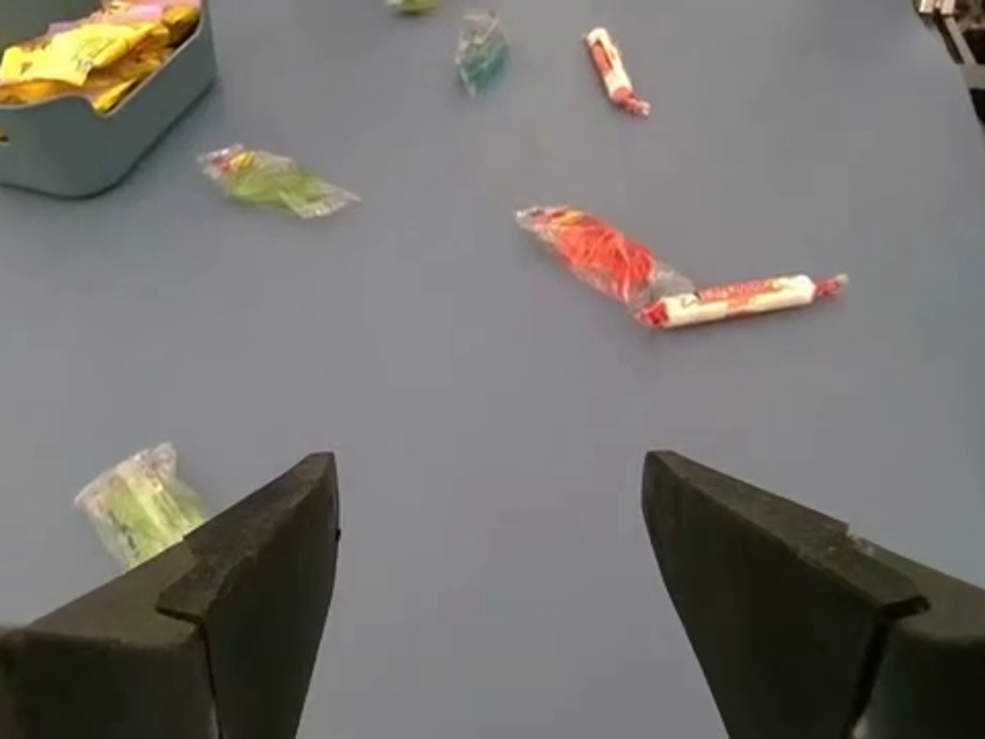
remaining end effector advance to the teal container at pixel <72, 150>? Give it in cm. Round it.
24 cm along the approach axis.

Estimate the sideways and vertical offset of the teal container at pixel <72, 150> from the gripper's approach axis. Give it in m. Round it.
It's 0.18 m to the left and 0.05 m up in the gripper's frame.

